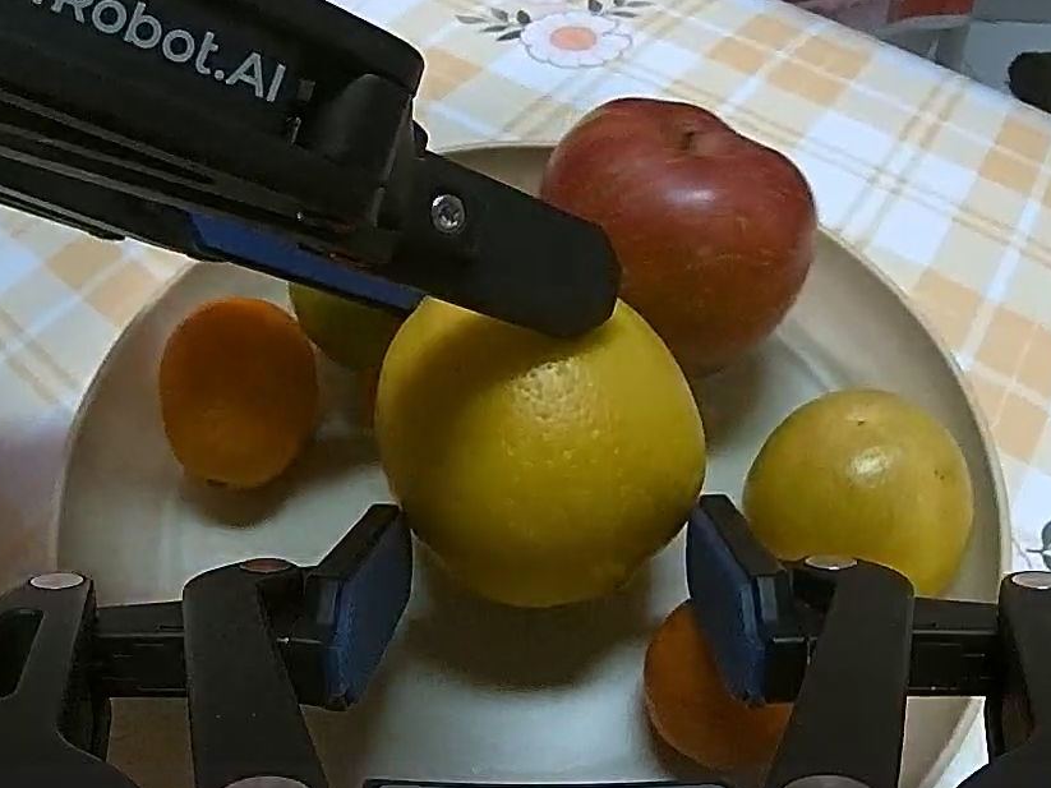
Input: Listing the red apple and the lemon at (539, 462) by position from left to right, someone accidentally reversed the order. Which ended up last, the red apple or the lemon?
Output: the lemon
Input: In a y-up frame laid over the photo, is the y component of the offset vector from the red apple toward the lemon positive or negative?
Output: negative
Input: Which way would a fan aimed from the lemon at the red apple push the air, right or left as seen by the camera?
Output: right
